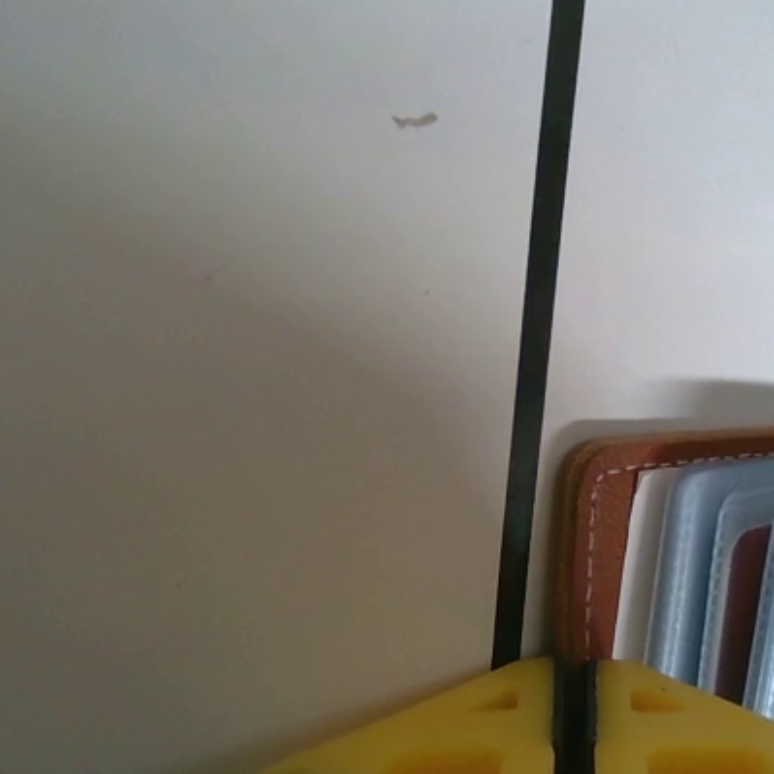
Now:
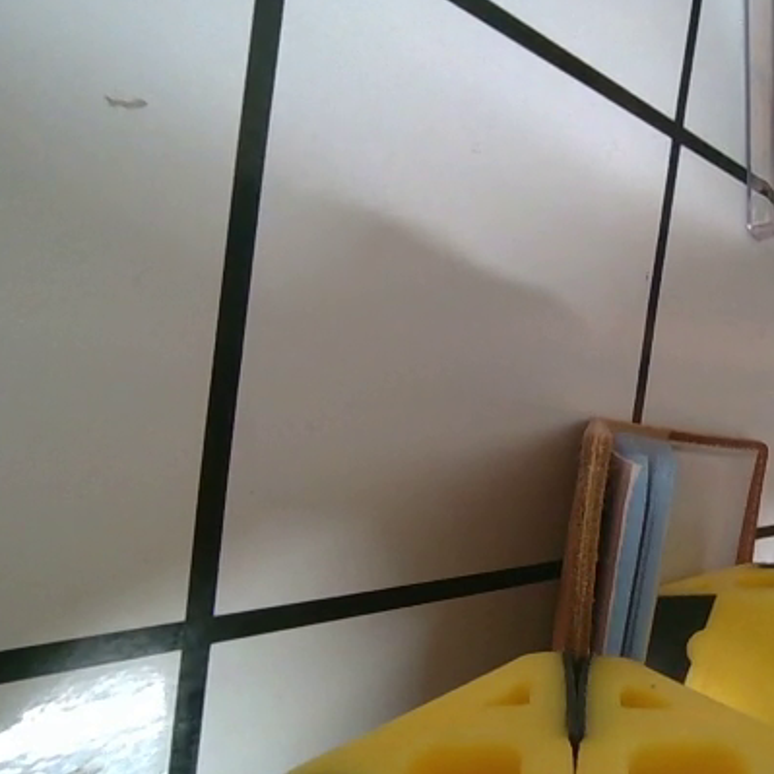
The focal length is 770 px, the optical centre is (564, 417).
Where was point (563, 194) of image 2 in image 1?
out of view
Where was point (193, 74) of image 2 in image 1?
[487, 70]
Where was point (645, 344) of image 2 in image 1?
out of view
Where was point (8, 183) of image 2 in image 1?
[293, 245]
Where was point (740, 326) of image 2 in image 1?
out of view
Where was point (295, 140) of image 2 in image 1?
[601, 136]
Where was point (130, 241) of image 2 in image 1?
[423, 294]
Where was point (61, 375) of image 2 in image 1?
[356, 465]
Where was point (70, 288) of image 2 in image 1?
[362, 361]
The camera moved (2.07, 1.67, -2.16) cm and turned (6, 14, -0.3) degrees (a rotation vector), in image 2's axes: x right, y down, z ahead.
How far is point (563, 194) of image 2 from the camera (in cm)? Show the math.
Match in image 1: out of view, so can't triangulate
Estimated depth ≈ 14.9 cm
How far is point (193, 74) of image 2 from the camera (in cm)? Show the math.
Match in image 1: (487, 70)
Lens distortion: small
With the camera's turn undone = (487, 70) rotated by (-6, -14, 0.3) degrees = (297, 146)
Disparity in x = 297 - 193 = 104 px
Pixels from centre = 297 - 564 = -267 px
Depth = (focal length · move right - pixels from centre · move ahead) / disparity = (770 · 2.07 - (-267) · (-2.16)) / 104 = (1593.9 - 576.72) / 104 = 1017.18 / 104 = 9.8 cm
